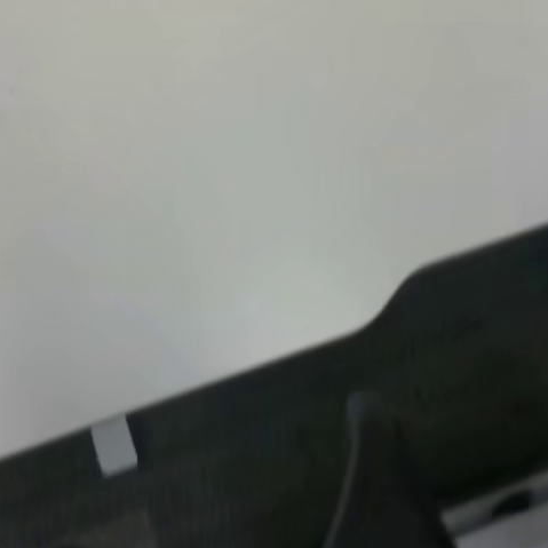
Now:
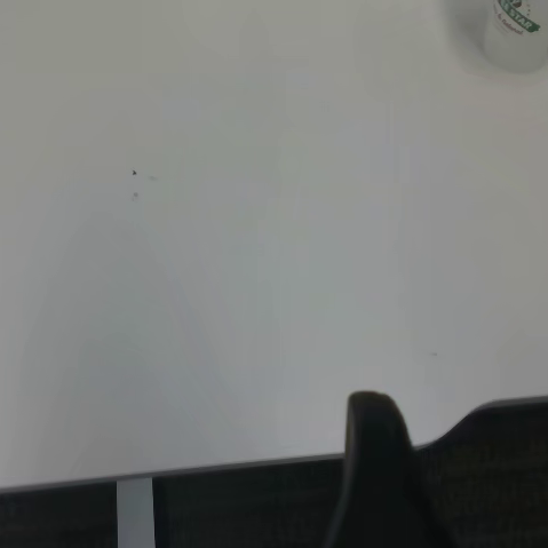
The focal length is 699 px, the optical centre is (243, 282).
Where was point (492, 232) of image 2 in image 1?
[393, 89]
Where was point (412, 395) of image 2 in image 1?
[340, 281]
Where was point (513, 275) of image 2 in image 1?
[420, 131]
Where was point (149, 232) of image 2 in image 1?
[27, 166]
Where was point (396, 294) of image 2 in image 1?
[306, 179]
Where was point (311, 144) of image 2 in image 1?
[184, 25]
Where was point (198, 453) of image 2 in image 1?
[137, 391]
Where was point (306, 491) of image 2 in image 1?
hidden
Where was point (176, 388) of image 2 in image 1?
[99, 330]
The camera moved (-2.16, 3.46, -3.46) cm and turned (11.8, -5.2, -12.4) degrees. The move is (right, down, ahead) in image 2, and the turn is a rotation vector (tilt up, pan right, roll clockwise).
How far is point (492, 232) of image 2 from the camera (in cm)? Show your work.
Match in image 1: (393, 89)
Lens distortion: small
Corrected for the turn = (393, 89) rotated by (-11.8, 5.2, 12.4) degrees = (478, 277)
Disparity in y = 277 - 232 = 45 px
Pixels from centre = 277 - 282 = -5 px
Depth = (focal length × move down - pixels from centre × move ahead) / disparity = (699 × 3.46 - (-5) × (-3.46)) / 45 = (2418.54 - 17.3) / 45 = 2401.24 / 45 = 53.4 cm
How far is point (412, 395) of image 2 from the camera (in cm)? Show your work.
Match in image 1: (340, 281)
Lens distortion: small
Corrected for the turn = (340, 281) rotated by (-11.8, 5.2, 12.4) degrees = (390, 456)
Disparity in y = 456 - 395 = 61 px
Pixels from centre = 456 - 282 = 174 px
Depth = (focal length × move down - pixels from centre × move ahead) / disparity = (699 × 3.46 - 174 × (-3.46)) / 61 = (2418.54 - (-602.04)) / 61 = 3020.58 / 61 = 49.5 cm
